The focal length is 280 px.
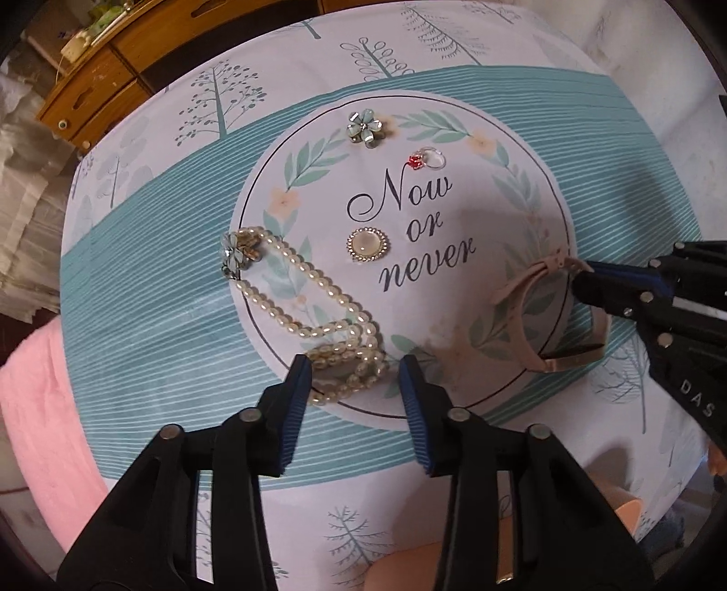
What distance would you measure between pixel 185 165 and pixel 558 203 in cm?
25.9

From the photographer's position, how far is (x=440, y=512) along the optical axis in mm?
113

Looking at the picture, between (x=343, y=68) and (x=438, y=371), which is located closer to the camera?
(x=438, y=371)

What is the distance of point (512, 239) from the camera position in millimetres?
135

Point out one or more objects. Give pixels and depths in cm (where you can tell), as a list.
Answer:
- round pearl brooch (368, 244): 14.2 cm
- pearl necklace (328, 286)
- pink towel (41, 409)
- flower brooch (365, 128): 14.3 cm
- watch (517, 313): 11.5 cm
- red-stone ring (427, 159)

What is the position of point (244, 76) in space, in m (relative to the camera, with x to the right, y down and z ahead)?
(-0.099, -0.184, 0.181)

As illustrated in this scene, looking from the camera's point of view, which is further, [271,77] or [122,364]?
[271,77]

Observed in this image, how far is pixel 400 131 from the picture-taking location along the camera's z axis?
153mm

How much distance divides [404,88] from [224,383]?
22.3cm

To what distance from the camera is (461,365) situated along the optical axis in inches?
5.04

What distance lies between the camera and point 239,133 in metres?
0.166

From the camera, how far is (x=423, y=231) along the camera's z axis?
14.1 centimetres

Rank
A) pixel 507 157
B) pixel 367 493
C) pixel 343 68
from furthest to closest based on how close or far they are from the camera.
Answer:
pixel 343 68 > pixel 507 157 > pixel 367 493

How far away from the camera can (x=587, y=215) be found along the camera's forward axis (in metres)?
0.133

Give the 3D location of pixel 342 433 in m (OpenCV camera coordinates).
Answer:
(-0.007, 0.075, 0.128)

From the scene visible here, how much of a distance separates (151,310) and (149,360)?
0.034 m

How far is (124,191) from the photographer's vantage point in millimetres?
173

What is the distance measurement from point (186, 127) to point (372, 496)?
295mm
